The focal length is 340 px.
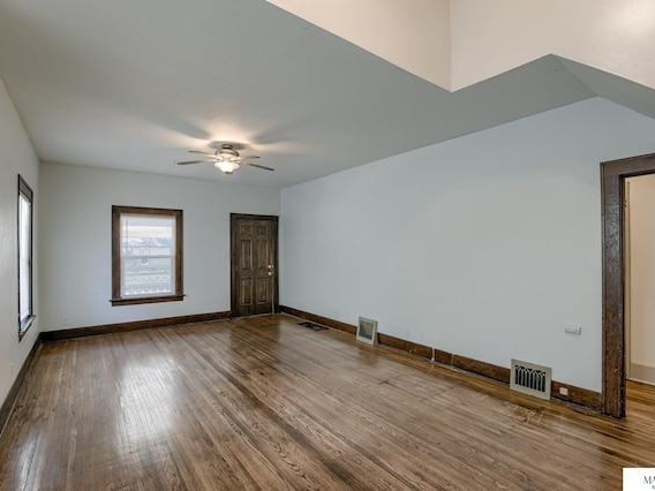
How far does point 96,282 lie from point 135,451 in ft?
14.3

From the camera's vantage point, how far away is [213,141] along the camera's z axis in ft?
14.5

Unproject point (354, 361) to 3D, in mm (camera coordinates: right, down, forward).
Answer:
(365, 1532, 4516)

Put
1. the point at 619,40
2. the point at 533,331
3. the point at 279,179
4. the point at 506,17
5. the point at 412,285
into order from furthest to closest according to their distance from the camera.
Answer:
the point at 279,179
the point at 412,285
the point at 533,331
the point at 506,17
the point at 619,40

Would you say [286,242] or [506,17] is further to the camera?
[286,242]

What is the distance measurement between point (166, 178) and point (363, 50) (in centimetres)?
541

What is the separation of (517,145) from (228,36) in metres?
3.01

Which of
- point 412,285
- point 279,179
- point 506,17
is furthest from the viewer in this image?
point 279,179

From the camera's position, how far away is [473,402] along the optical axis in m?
3.24

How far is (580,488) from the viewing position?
6.70ft

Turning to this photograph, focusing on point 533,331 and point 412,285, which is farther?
point 412,285

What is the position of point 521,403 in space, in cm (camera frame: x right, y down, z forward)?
(186, 152, 319)

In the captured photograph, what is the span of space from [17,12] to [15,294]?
2753mm

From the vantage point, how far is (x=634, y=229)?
372 centimetres

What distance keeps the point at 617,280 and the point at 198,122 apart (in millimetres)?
4307

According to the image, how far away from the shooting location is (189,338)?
576 cm

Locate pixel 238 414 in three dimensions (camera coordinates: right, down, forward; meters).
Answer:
(-0.80, 1.52, 3.12)

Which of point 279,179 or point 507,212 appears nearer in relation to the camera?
point 507,212

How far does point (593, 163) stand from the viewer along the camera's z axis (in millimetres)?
3024

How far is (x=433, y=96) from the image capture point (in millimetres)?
3026

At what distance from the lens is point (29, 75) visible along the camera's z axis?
280cm

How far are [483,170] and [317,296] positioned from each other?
400 centimetres

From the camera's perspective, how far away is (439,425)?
9.31 ft
